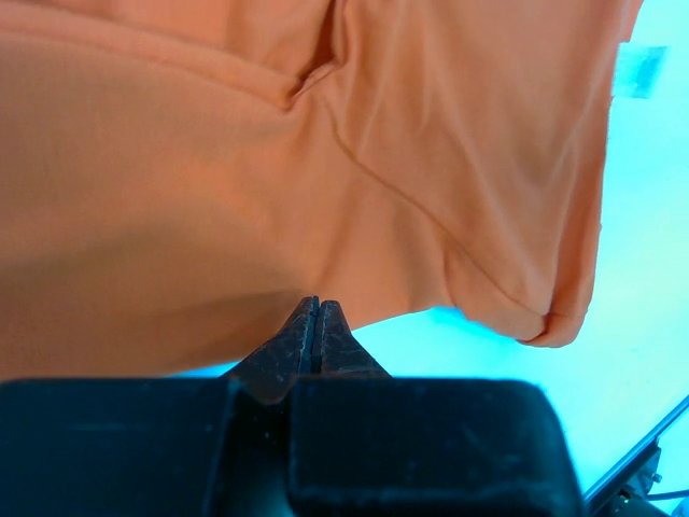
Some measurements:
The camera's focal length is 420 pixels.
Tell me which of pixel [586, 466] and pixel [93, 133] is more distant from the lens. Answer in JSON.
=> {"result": "pixel [586, 466]"}
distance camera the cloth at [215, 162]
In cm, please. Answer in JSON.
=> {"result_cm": 12.8}
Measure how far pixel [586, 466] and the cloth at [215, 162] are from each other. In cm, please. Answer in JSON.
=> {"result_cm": 44.0}
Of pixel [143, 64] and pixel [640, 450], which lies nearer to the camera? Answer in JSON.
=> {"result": "pixel [143, 64]"}
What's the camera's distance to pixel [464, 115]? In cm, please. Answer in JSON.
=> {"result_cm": 17.0}
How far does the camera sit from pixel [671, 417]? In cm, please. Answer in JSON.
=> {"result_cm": 50.6}
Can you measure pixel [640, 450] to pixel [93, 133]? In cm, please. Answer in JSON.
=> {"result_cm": 60.0}
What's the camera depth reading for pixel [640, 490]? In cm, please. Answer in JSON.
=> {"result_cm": 48.3}
